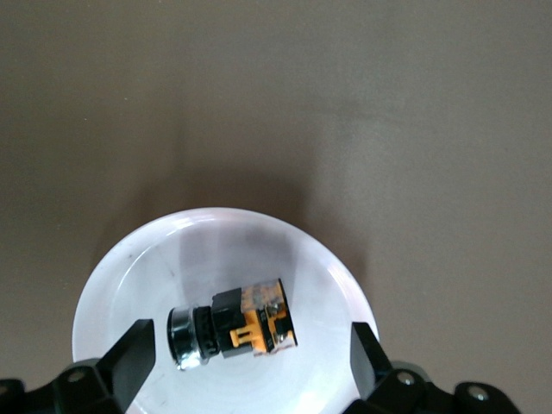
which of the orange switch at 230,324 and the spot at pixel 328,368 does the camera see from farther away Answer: The spot at pixel 328,368, it's more distant.
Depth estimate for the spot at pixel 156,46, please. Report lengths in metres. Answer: Close to 0.19 metres.
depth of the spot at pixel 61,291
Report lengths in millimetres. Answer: Around 219 millimetres.
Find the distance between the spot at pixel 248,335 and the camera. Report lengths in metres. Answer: Around 0.17 metres.
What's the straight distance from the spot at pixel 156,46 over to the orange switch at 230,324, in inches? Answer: Close to 6 inches.
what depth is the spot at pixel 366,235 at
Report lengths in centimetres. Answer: The camera is 20 centimetres from the spot at pixel 366,235.
